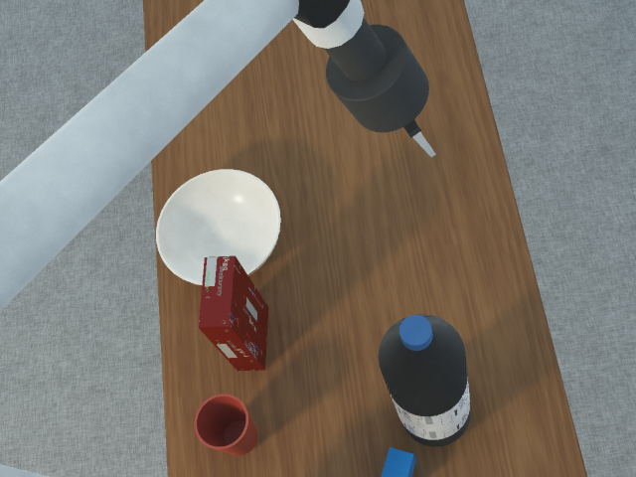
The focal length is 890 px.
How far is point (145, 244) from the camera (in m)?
2.327
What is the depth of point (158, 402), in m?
2.137
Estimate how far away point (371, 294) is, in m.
1.185
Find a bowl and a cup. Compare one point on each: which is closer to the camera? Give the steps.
Bowl: pixel (218, 223), depth ≈ 126.8 cm
Cup: pixel (226, 425), depth ≈ 113.5 cm
Comparison: 113.5 < 126.8
Answer: cup
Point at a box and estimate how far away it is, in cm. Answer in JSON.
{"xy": [234, 313], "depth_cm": 102.9}
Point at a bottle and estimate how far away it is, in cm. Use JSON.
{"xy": [426, 379], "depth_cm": 86.3}
